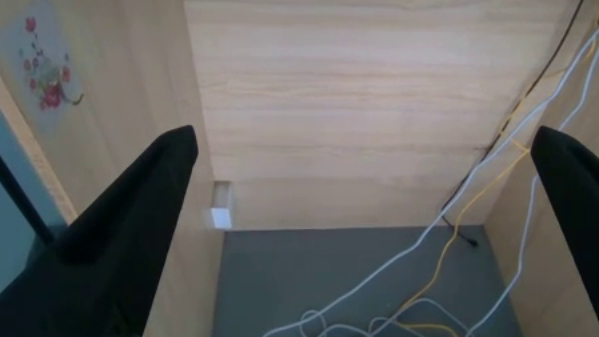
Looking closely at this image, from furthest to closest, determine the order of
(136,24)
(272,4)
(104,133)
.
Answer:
(272,4) > (136,24) > (104,133)

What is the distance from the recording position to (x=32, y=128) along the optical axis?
36.7cm

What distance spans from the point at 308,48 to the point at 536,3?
1.292ft

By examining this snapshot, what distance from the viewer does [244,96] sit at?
32.08 inches

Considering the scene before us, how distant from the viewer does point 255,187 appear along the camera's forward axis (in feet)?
3.325

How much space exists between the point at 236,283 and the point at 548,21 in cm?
84.9

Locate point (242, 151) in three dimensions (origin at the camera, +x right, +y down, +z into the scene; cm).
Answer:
(-11.7, -3.4, 92.4)

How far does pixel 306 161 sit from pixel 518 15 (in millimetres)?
501

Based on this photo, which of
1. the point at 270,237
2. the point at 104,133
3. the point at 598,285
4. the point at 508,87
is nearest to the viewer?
the point at 598,285

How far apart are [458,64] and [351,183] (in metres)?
0.368

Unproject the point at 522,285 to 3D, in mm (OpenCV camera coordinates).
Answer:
(519, 275, 988)

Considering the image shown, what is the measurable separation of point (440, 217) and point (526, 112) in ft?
1.225

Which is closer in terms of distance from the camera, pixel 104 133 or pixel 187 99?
pixel 104 133

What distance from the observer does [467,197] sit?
107.5 cm

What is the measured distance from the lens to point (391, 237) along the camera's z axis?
1.122m

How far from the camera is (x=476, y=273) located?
1068mm

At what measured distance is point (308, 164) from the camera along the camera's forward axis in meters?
0.968

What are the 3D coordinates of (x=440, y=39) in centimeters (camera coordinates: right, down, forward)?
(24.9, -22.6, 75.2)

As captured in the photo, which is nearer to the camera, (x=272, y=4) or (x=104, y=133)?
(x=104, y=133)

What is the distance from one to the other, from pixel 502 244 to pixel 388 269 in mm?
293

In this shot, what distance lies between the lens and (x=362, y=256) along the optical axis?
3.587ft

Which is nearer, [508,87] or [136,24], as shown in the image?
[136,24]

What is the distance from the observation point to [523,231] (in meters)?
0.972
